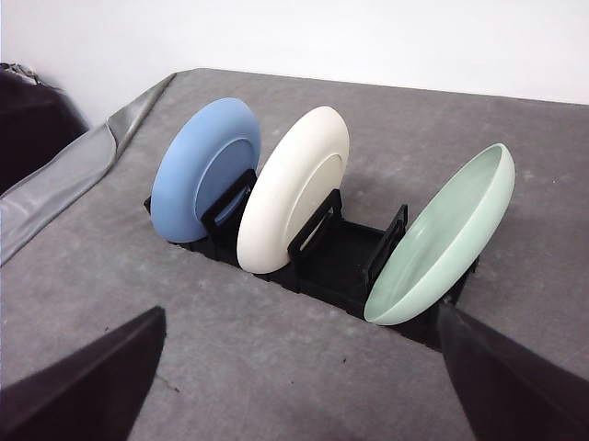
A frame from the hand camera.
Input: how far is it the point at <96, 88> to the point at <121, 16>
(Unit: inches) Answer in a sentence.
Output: The Euclidean distance from the point at <96, 88> to the point at <121, 16> measures 16.8 in.
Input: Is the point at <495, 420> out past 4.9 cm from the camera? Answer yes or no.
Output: yes
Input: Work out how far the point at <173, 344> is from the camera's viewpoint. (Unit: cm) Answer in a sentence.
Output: The point at <173, 344> sits 47.8 cm from the camera.
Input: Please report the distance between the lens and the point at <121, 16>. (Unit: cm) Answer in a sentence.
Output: The range from the camera to the point at <121, 16> is 110.3 cm.
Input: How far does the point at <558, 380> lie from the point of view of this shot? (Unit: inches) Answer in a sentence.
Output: Relative to the camera, the point at <558, 380> sits at a depth of 3.2 in.
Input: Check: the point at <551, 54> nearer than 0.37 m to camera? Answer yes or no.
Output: no
